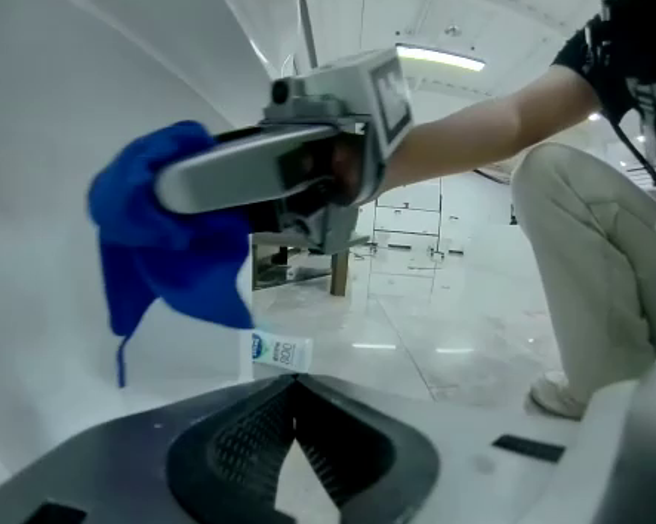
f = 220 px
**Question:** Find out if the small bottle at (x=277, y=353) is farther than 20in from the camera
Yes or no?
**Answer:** No

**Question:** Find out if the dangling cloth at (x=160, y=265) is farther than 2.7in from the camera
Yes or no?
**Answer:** Yes

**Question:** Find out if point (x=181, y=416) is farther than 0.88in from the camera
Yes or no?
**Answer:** Yes

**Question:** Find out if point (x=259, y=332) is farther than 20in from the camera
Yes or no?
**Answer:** No

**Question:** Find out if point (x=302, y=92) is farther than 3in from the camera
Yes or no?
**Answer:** Yes

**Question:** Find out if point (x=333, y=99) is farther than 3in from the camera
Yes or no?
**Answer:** Yes

